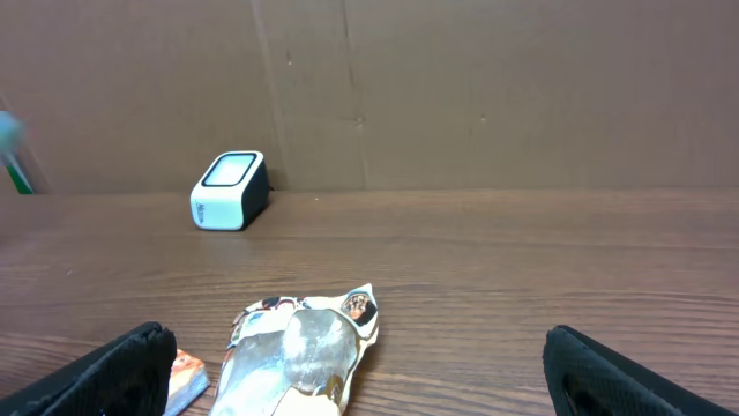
By my estimate, pixel [708, 132] is 50.2 cm from the camera.
Along the optical axis, pixel [258, 154] is offset behind pixel [413, 277] by 19.1 cm.
By my estimate, pixel [596, 19] is 47.4 cm from the camera.
